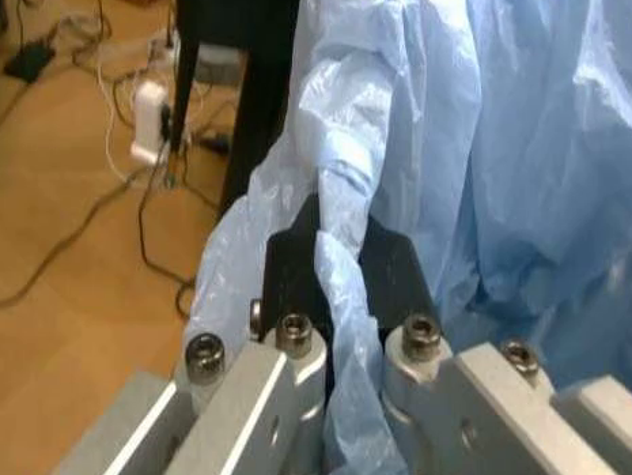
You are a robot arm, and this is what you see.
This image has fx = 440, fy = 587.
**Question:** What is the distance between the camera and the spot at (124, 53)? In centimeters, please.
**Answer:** 155.2 cm.

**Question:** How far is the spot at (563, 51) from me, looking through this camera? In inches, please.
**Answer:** 5.7 in.

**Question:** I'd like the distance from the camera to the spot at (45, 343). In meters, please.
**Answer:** 0.890 m.

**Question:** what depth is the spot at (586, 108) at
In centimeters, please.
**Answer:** 14.6 cm.

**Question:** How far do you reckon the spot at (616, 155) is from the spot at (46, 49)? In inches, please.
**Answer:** 66.6 in.

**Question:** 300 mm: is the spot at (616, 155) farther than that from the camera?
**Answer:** No.

